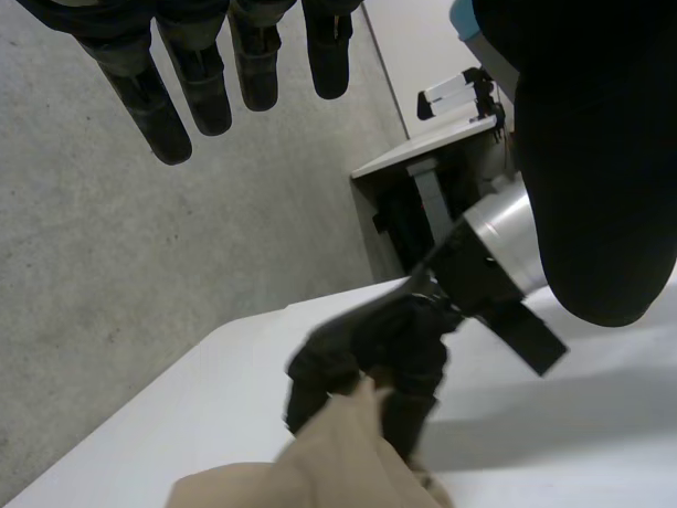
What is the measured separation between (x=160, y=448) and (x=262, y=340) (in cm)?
24.5

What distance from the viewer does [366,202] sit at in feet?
6.050

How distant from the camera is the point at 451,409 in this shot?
37.6 centimetres

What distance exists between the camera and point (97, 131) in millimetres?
788

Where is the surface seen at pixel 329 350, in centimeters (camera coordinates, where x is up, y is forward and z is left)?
(-5.9, 26.3, 0.5)

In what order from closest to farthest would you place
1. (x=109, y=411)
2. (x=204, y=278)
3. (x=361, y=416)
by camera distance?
1. (x=361, y=416)
2. (x=109, y=411)
3. (x=204, y=278)

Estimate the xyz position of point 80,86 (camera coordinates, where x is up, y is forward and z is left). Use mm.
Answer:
(300, 780, 464)

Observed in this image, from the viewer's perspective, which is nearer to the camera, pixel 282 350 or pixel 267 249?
pixel 282 350

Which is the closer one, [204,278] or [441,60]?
[204,278]

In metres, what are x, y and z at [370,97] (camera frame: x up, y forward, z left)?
(0.801, 2.231, -0.164)

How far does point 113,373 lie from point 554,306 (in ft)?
2.173

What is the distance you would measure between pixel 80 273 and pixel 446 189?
4.578ft

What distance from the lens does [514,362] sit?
0.403 metres

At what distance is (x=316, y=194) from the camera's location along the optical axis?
1.465m

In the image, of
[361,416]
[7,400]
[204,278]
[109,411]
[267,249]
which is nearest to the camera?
[361,416]

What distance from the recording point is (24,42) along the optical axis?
712mm

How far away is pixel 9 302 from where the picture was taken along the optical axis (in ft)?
1.963

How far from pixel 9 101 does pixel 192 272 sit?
41.4 cm

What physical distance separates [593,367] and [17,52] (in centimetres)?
90.5

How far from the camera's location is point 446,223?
170.2 cm

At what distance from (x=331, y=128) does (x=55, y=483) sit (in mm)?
1446

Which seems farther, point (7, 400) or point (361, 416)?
point (7, 400)

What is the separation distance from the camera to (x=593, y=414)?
1.021 feet
